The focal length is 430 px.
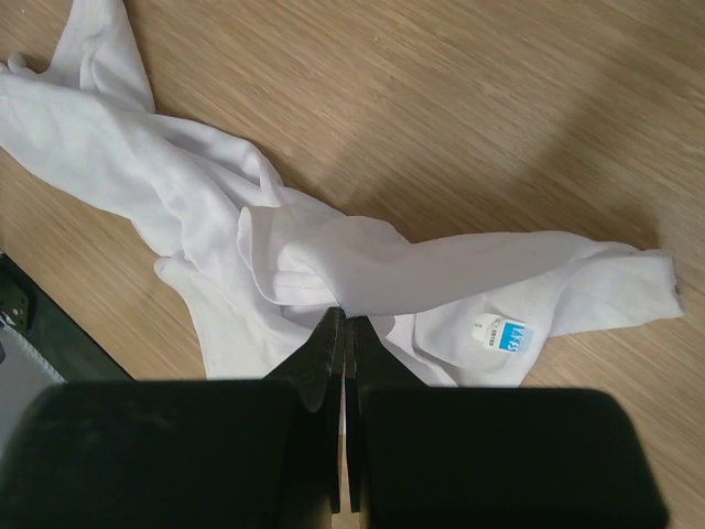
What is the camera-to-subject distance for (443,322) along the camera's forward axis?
266 mm

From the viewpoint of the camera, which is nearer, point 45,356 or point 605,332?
point 605,332

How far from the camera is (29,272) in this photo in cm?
51.8

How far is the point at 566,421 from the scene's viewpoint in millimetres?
32

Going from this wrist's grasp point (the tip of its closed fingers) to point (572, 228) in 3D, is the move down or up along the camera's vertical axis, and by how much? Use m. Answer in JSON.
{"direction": "up", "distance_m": 0.037}

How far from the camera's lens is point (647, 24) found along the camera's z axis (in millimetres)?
187

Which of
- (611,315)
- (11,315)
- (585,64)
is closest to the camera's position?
(585,64)

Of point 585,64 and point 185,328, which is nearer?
point 585,64

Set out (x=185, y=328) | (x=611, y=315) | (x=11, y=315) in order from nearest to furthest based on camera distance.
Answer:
(x=611, y=315) → (x=185, y=328) → (x=11, y=315)

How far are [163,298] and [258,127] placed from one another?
0.20 metres

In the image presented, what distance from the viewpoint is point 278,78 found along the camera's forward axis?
0.911 ft

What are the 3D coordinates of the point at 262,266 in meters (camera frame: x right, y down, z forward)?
(-0.049, 0.001, 0.232)

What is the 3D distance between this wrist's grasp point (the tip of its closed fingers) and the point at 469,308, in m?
0.13

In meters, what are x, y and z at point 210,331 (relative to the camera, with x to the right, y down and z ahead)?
(-0.129, 0.061, 0.389)

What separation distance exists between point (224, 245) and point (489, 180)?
0.18m

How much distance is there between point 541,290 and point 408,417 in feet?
0.72

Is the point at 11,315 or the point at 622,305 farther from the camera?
the point at 11,315

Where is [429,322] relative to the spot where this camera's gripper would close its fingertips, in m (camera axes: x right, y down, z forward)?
(0.049, 0.018, 0.120)

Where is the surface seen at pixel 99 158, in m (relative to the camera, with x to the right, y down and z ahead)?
(-0.202, -0.084, 0.339)

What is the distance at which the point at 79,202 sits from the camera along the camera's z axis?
1.386 ft

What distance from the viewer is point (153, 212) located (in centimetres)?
32.7

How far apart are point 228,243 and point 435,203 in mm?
142

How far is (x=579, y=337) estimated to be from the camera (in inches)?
9.56

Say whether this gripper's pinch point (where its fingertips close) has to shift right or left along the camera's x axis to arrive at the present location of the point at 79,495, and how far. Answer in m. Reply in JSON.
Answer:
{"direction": "left", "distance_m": 0.016}

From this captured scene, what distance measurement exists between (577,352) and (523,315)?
40 millimetres

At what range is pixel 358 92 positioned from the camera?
0.840 ft

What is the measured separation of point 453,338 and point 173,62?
0.911ft
